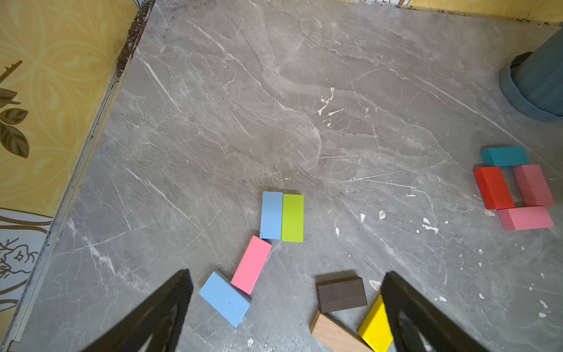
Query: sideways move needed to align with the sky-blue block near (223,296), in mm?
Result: Best guess: 73 millimetres left.
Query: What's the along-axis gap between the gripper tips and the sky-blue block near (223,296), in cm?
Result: Approximately 8.8 centimetres.
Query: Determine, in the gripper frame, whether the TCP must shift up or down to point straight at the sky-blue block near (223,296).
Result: For pointing at the sky-blue block near (223,296), the required vertical shift in the gripper's own frame is down.
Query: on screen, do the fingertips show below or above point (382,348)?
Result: In the image, the fingertips are above point (382,348).
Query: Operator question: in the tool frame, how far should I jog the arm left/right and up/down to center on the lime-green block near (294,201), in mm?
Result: Move the gripper 16 millimetres right and 74 millimetres down.
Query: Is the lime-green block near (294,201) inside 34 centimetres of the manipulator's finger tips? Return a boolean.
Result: True
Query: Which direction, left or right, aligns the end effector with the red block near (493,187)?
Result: Going by the photo, right.
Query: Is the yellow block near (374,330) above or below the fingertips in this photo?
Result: In the photo, the yellow block near (374,330) is below the fingertips.
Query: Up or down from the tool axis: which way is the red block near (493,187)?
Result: For pointing at the red block near (493,187), the required vertical shift in the tool frame is down.
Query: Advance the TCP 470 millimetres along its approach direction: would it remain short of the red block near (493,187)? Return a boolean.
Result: False
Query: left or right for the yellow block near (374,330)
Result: right
